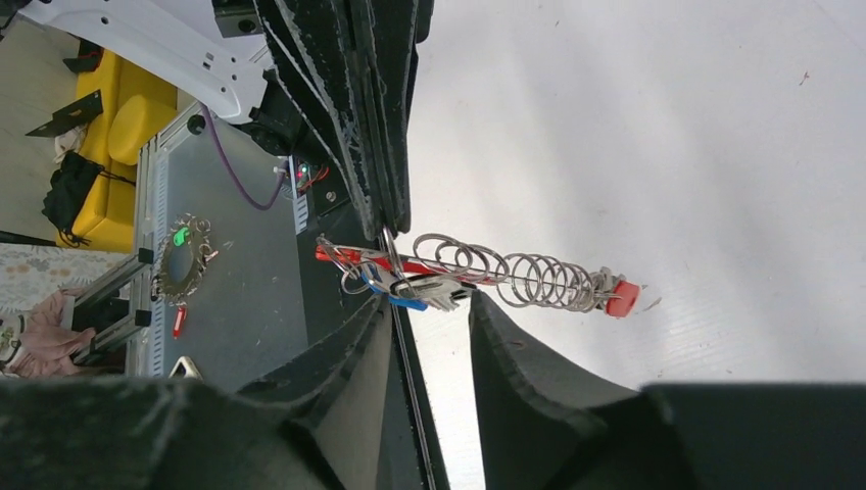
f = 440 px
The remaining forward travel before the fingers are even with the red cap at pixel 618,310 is 0.109 metres.
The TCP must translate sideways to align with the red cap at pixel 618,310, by 0.153 metres right.
